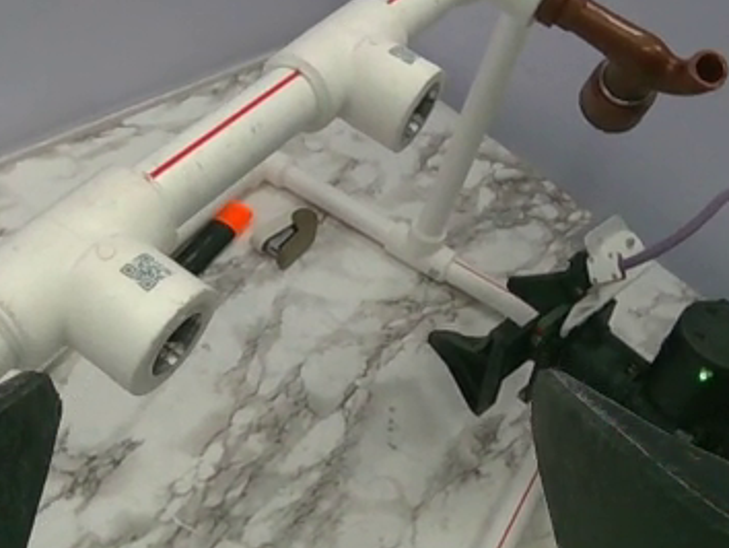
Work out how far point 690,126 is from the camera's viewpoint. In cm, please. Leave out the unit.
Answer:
84.3
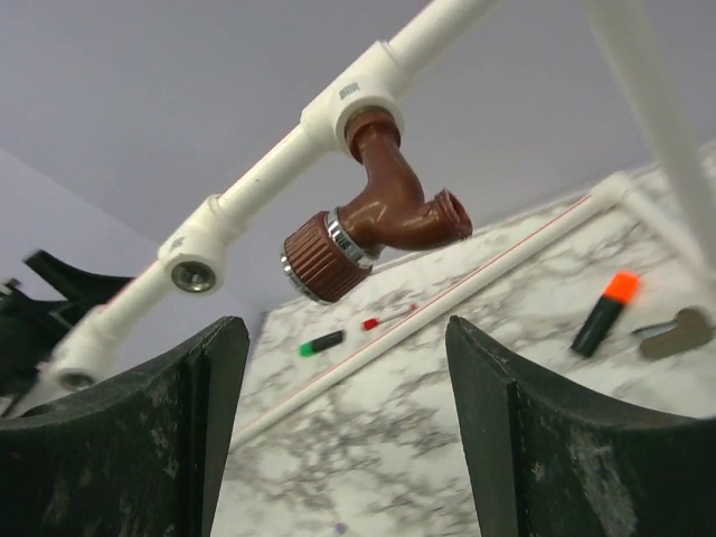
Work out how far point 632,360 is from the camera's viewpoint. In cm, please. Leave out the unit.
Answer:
43.7
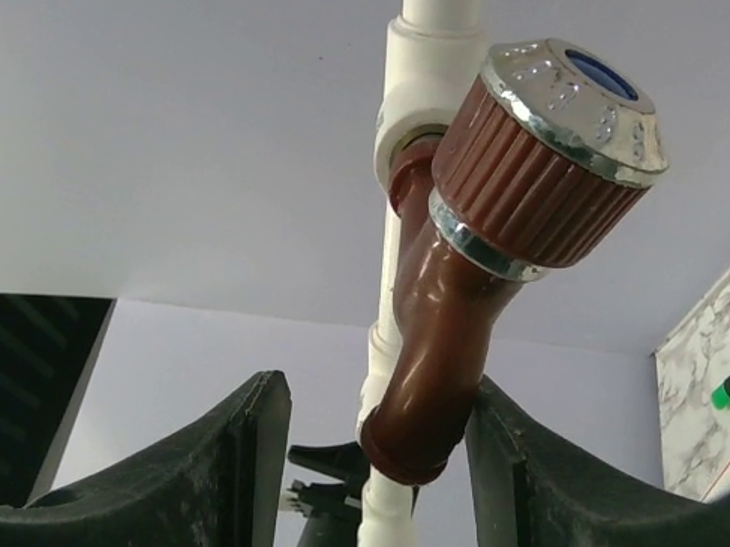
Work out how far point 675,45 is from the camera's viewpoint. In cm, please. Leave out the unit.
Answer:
48.7
